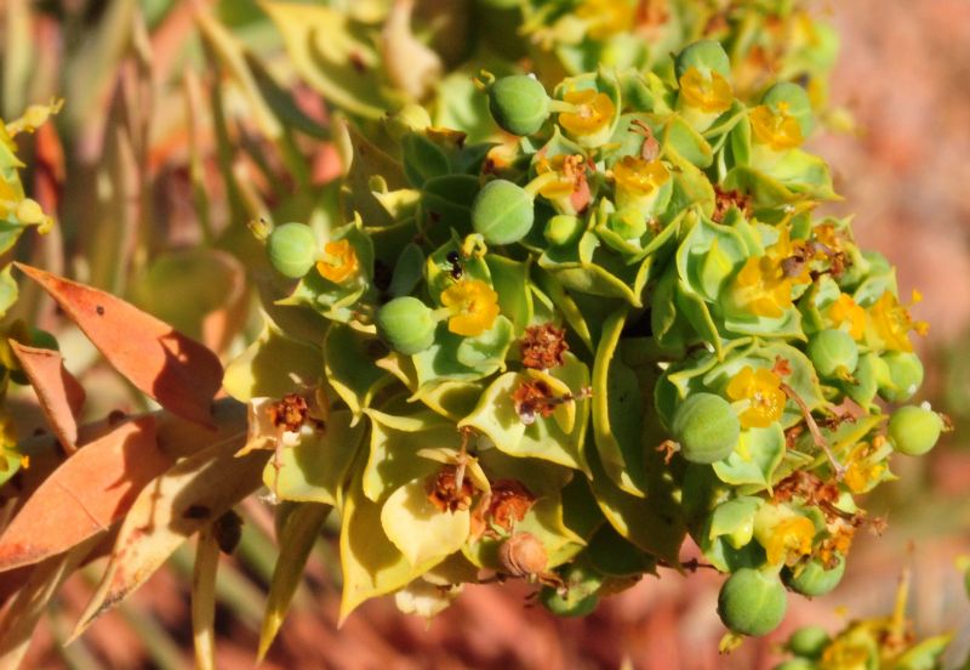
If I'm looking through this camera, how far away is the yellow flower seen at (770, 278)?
12.8 cm
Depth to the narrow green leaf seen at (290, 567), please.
14.6 cm
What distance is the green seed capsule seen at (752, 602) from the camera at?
13.0 cm
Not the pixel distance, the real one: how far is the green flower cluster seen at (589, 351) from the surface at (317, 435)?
2.1 cm
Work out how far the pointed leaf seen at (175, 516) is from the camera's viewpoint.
14.4 cm
